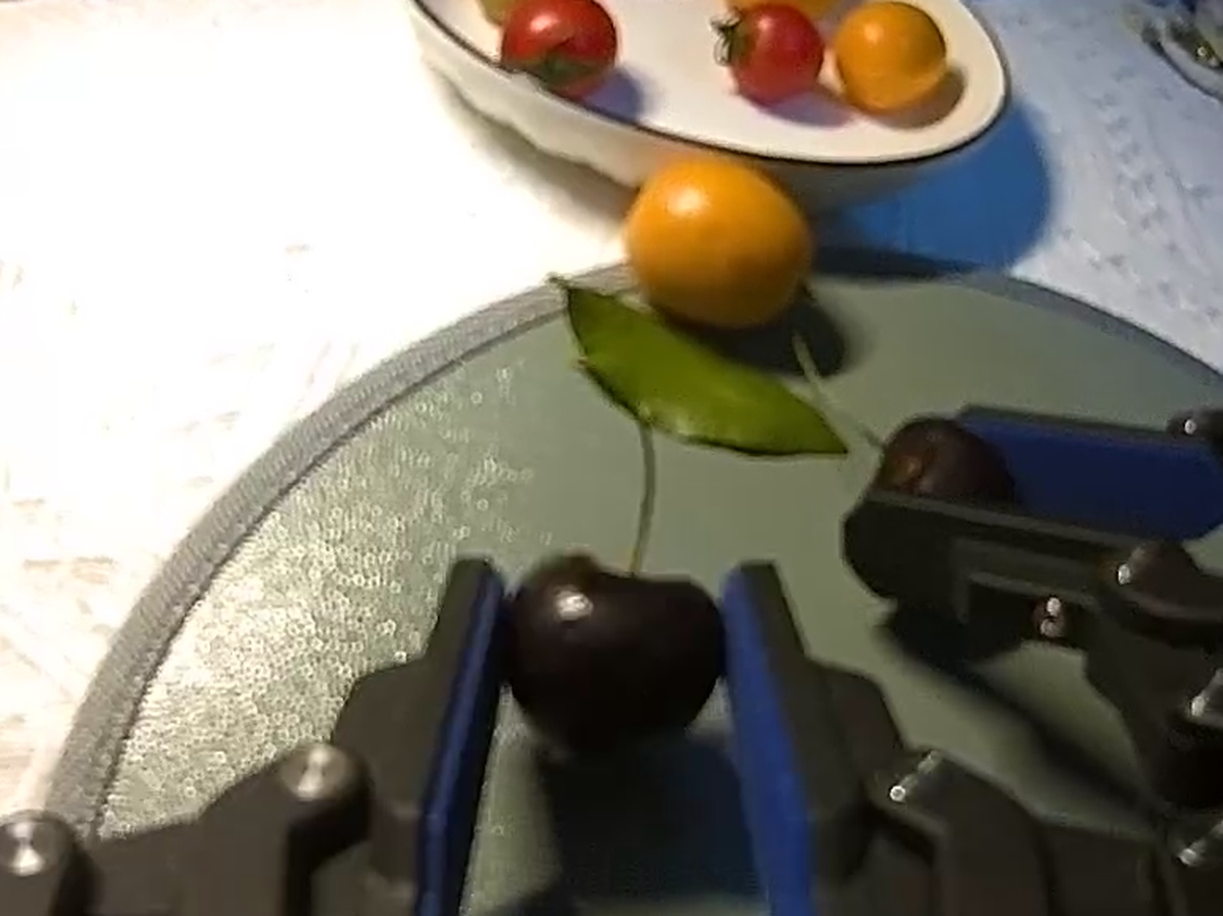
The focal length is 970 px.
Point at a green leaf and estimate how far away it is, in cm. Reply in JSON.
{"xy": [689, 392], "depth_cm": 18.5}
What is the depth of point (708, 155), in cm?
19.9
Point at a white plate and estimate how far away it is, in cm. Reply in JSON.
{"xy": [672, 100], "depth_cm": 25.3}
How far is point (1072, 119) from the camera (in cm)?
30.9
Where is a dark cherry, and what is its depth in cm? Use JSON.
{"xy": [610, 656], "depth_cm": 11.1}
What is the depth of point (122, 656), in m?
0.130
